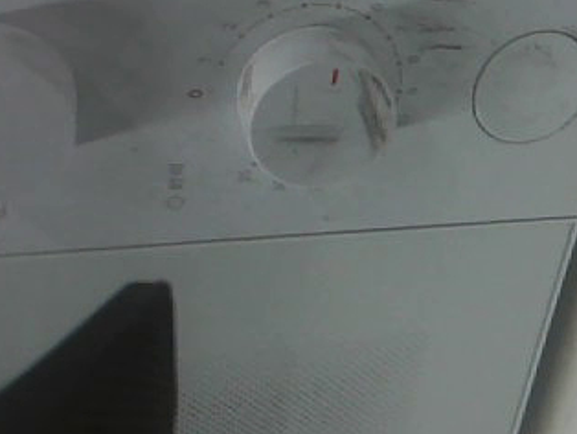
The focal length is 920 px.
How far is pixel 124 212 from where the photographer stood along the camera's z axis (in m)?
0.240

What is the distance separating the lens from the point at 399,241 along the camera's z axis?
0.266 metres

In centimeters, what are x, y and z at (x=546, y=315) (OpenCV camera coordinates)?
(8.4, 3.2, 29.8)

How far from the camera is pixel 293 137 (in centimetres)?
21.6

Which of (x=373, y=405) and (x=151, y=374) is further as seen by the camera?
(x=373, y=405)

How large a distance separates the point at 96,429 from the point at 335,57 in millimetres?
130

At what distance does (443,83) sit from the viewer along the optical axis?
235 millimetres

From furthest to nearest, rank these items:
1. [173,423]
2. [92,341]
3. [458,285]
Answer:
1. [458,285]
2. [173,423]
3. [92,341]

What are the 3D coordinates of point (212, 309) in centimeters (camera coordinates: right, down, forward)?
(-2.1, 2.6, 26.8)

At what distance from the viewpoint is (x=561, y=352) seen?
0.333 m

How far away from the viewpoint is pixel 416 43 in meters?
0.226

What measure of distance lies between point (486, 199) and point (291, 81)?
0.272 feet

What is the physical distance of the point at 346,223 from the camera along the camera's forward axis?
258 millimetres

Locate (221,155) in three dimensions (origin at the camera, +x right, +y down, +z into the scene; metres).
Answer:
(-0.017, -0.016, 0.235)

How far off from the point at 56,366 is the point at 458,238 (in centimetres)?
18.7

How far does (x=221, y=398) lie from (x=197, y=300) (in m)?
0.041

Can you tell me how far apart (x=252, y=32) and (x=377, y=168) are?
0.180 feet

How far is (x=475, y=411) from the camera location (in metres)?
0.320

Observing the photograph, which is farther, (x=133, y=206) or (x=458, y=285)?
(x=458, y=285)

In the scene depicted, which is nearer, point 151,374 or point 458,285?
point 151,374

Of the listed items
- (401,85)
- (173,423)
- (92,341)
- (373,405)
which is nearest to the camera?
(92,341)

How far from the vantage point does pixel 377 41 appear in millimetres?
224
